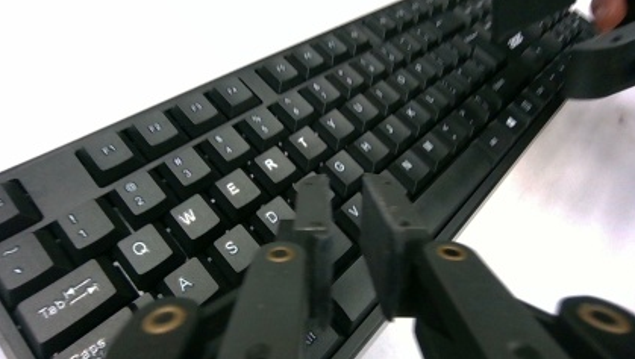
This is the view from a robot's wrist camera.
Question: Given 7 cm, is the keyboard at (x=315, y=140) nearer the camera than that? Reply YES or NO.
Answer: NO.

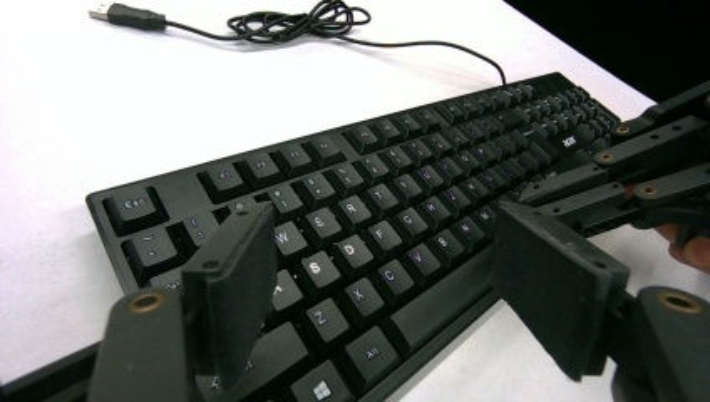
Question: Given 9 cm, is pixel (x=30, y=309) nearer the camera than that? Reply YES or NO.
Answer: NO.

